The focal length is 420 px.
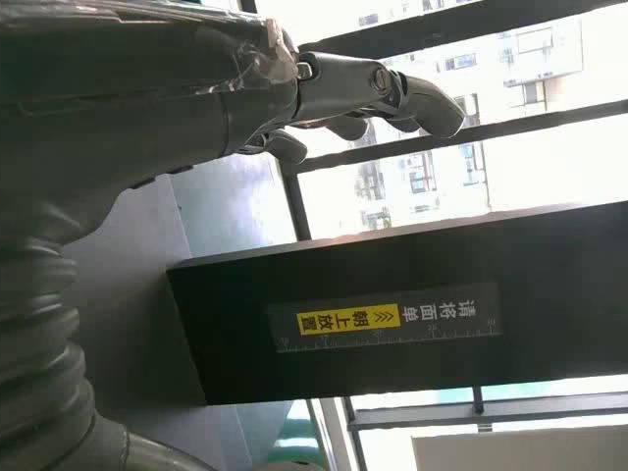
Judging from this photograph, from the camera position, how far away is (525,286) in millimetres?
301

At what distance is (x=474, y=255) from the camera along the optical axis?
12.16 inches

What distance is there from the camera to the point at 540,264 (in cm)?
29.5

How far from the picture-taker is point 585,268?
11.25 inches

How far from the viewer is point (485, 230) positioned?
0.995 ft

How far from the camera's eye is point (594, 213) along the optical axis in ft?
0.907
